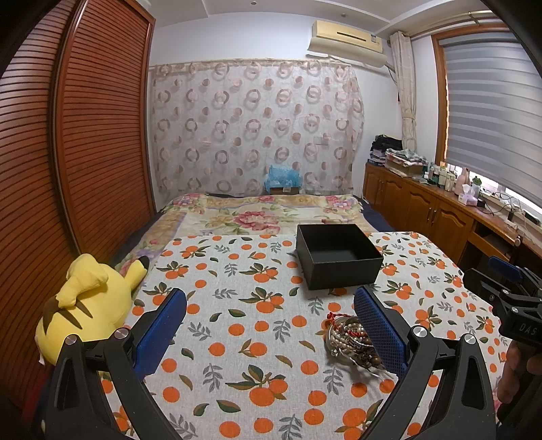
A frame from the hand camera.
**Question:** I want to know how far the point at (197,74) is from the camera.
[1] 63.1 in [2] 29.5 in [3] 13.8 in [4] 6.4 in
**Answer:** [1]

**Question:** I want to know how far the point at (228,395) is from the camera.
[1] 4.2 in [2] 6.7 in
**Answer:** [2]

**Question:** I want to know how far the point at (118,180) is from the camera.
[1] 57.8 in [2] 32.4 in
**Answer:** [2]

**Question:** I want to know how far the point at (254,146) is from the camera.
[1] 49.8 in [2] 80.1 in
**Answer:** [2]

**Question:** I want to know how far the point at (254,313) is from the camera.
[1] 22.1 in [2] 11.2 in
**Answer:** [2]

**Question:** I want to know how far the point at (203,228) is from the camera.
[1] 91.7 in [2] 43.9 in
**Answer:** [2]

